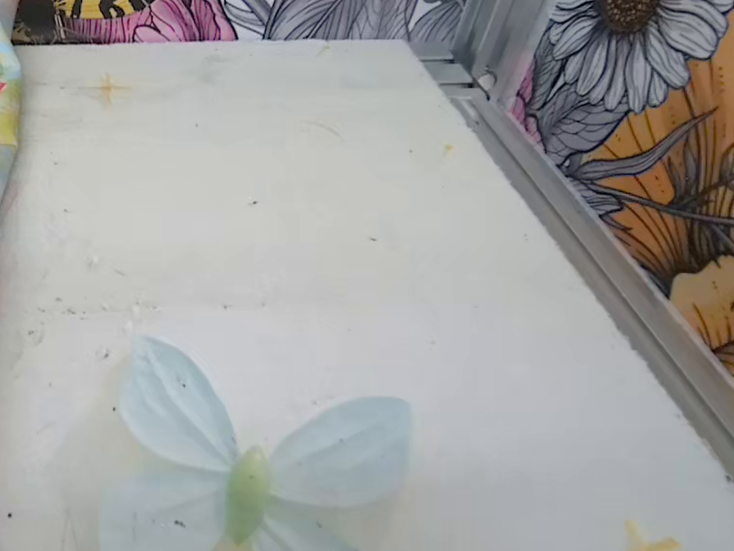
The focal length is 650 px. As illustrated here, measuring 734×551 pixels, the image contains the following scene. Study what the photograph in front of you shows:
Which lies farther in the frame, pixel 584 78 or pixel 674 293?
pixel 584 78

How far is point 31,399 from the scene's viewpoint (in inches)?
8.21

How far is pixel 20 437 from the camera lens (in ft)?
0.65

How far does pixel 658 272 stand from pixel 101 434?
319mm

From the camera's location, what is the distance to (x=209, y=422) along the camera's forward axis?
0.743 feet

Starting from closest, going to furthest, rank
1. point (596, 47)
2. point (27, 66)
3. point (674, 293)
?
point (27, 66) → point (674, 293) → point (596, 47)

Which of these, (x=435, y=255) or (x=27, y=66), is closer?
(x=435, y=255)

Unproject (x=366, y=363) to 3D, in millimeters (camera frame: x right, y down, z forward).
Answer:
(-4, 32, 265)

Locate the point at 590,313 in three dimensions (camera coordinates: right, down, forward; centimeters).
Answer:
(8.5, 1.4, 31.9)

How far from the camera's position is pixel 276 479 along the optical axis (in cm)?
22.1

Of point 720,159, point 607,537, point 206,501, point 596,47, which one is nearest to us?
point 206,501

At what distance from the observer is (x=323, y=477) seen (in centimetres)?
22.8

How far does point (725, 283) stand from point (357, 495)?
23.8 centimetres

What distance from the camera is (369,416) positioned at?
24.9 centimetres

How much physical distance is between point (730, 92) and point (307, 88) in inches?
7.82

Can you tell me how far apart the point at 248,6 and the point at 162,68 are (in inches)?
3.65

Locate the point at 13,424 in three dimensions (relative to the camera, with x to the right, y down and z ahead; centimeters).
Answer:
(-12.0, 5.0, 20.1)

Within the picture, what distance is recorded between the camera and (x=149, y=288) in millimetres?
258

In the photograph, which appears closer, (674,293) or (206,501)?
(206,501)

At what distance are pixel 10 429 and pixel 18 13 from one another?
29.5 cm

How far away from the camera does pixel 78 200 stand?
28.1cm

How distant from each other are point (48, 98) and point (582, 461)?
0.961ft

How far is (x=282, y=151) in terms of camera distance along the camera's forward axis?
13.55 inches
